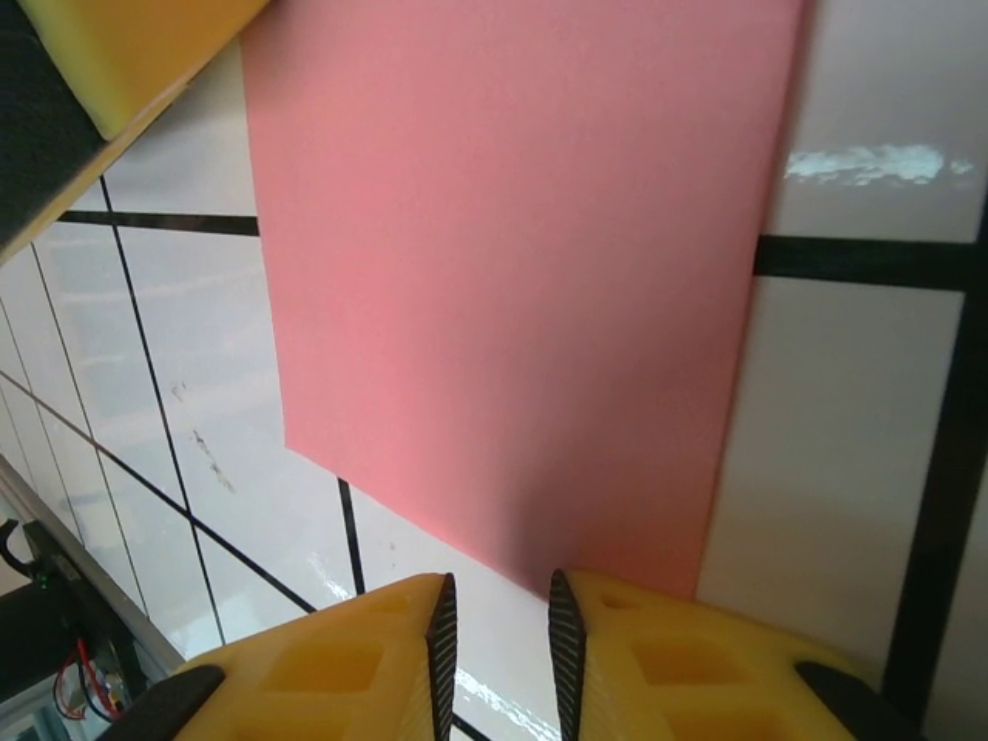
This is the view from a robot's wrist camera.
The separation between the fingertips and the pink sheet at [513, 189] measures 6.0 cm.
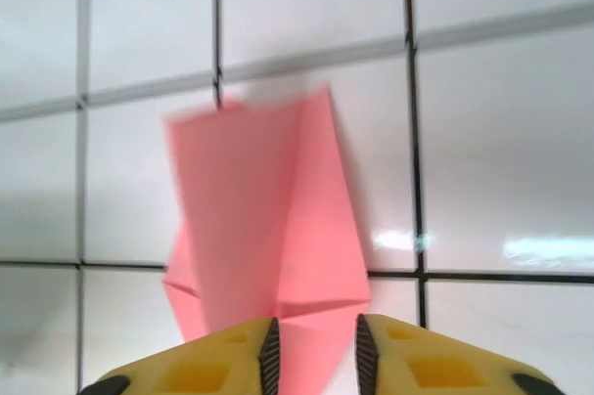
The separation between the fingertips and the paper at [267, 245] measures 8.1 cm.
